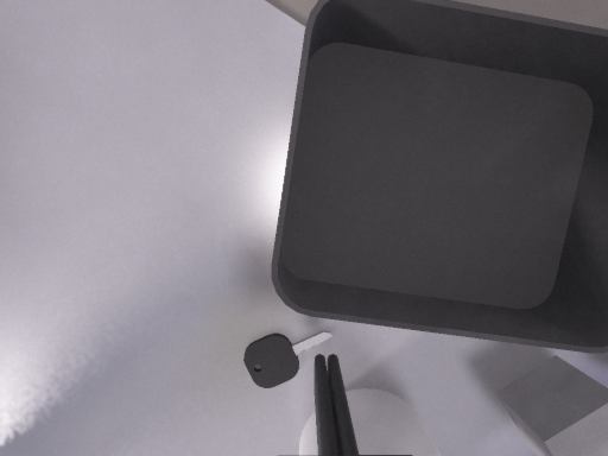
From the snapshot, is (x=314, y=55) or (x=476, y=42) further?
(x=314, y=55)

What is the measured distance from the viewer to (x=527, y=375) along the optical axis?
195mm

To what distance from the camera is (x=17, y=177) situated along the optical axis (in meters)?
0.17

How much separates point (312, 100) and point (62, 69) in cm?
11.8

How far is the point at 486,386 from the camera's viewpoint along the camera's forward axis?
0.20 meters

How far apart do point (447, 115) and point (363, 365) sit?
0.439 feet

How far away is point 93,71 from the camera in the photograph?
170mm

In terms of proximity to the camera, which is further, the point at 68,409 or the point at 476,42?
the point at 68,409

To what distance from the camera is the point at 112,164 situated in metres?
0.18

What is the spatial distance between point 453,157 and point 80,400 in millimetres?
227

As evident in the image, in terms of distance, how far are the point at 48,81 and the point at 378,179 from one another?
16.3 cm

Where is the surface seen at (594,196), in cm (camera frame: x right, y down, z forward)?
(13.8, -1.5, 17.2)

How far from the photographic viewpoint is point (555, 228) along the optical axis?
0.18 meters

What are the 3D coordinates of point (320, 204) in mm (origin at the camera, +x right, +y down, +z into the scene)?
(8, -11, 179)

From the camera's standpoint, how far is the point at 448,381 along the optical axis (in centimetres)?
19.6

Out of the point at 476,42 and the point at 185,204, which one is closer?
the point at 476,42

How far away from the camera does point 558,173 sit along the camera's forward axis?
0.18m
